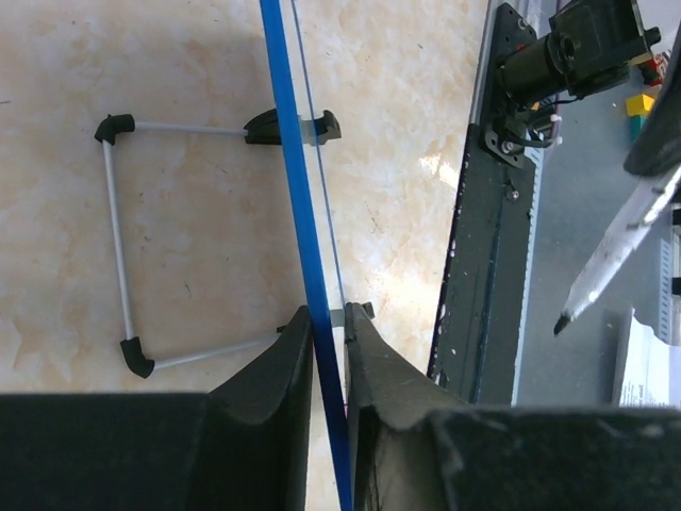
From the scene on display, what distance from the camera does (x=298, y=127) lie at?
0.430 feet

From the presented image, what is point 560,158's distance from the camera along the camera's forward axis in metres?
0.592

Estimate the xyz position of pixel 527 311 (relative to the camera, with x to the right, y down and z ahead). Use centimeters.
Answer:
(20.5, 6.2, 51.0)

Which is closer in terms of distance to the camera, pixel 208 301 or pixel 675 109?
pixel 675 109

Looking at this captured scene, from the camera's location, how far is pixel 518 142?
51.4 cm

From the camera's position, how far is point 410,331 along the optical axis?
1.346 feet

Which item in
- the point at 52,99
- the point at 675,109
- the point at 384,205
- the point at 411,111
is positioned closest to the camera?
the point at 675,109

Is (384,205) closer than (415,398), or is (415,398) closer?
(415,398)

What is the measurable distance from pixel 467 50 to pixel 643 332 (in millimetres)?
459

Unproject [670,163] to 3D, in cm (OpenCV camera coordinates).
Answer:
(9.7, -2.7, 13.6)

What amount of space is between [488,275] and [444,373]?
118mm

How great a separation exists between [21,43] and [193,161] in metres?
0.113

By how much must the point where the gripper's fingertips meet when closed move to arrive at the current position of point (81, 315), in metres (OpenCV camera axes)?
(-0.145, 0.015, 0.109)

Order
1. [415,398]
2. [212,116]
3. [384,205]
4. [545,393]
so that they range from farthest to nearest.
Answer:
[545,393] → [384,205] → [212,116] → [415,398]

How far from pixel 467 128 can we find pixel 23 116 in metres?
0.401

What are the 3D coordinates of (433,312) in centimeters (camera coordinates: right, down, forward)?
(8.6, 5.3, 43.0)

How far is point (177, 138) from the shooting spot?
0.303 m

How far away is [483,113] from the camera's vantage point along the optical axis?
502 mm

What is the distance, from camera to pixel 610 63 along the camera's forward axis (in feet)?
1.374

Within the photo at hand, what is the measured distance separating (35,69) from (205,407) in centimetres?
30.2

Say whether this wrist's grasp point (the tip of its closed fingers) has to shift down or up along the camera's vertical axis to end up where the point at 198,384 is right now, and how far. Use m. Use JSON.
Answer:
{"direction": "down", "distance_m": 0.064}

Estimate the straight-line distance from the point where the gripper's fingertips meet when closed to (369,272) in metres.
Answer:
0.242

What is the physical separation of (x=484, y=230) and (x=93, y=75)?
1.237 ft

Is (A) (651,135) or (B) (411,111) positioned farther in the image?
(B) (411,111)

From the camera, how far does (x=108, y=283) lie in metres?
0.269

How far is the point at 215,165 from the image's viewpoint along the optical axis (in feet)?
1.041

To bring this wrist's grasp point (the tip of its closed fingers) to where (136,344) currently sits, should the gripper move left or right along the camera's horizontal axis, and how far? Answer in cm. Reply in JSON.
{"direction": "left", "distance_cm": 11.9}
